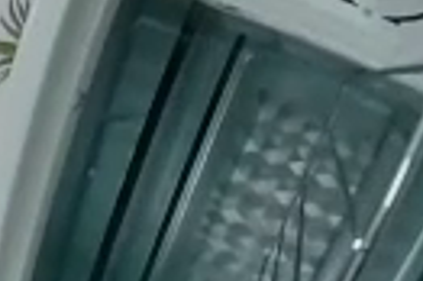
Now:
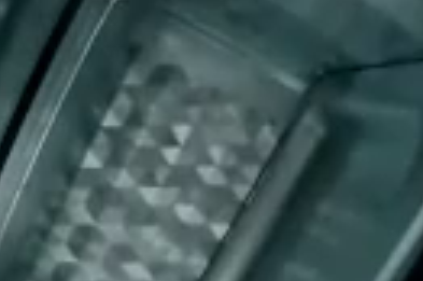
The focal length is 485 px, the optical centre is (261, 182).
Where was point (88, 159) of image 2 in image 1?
[236, 175]
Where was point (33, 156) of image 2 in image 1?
[197, 176]
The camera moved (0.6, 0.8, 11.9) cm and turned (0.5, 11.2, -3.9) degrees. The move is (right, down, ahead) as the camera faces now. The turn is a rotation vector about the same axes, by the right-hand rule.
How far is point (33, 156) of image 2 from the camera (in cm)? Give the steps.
Same point in image 1: (197, 176)
Lens distortion: too large to triangulate
Depth by eye ≈ 29.8 cm
